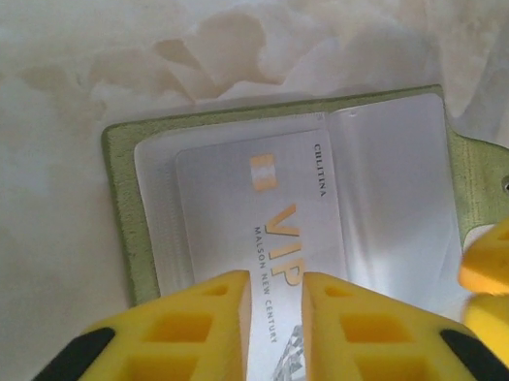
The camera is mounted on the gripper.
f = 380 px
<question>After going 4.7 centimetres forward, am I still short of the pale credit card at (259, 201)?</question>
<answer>No</answer>
